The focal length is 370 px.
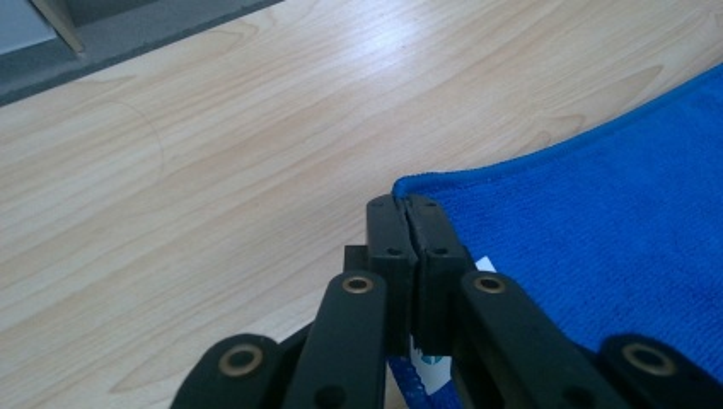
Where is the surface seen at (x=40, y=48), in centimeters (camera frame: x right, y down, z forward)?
(-91.1, -44.2, 104.0)

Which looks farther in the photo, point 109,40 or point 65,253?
point 109,40

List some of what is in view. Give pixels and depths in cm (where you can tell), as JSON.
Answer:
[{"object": "cloth", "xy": [595, 212], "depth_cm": 17.3}, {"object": "small white label", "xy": [430, 358]}]

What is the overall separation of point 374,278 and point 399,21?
0.723ft

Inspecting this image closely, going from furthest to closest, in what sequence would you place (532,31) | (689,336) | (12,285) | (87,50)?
(87,50) → (532,31) → (12,285) → (689,336)

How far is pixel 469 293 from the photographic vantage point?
0.069m

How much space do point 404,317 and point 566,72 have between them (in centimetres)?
20.8

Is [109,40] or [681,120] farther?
[109,40]

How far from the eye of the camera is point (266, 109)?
208 mm

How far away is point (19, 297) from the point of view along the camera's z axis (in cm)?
15.6

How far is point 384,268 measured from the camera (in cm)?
8.0

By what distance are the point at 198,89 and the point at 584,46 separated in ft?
0.784

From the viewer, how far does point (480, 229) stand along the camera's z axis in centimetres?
16.9

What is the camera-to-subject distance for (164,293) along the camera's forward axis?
15.7 centimetres

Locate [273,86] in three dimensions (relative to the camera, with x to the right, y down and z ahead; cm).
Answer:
(-5.2, -7.0, 21.7)

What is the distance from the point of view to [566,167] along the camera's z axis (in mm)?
186

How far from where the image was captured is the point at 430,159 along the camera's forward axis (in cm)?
19.0

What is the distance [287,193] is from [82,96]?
0.143 m
